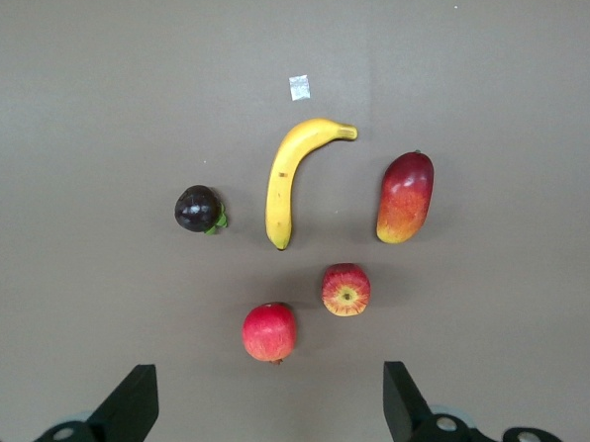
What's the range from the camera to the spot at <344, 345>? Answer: around 57.2 cm
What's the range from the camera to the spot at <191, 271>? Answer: around 56.7 cm
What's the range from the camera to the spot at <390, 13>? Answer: around 48.1 cm
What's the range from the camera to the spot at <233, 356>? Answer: around 59.0 cm
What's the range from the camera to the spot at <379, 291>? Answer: around 55.1 cm
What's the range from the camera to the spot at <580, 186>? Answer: around 50.3 cm
